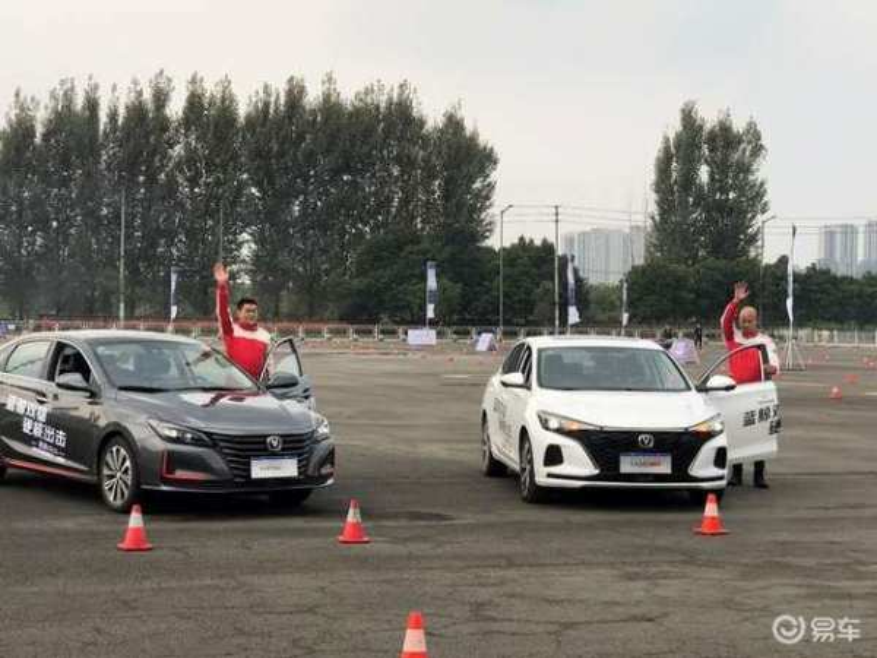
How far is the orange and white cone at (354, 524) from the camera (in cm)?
968.0
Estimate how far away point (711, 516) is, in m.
10.383
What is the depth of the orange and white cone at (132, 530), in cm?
921.9
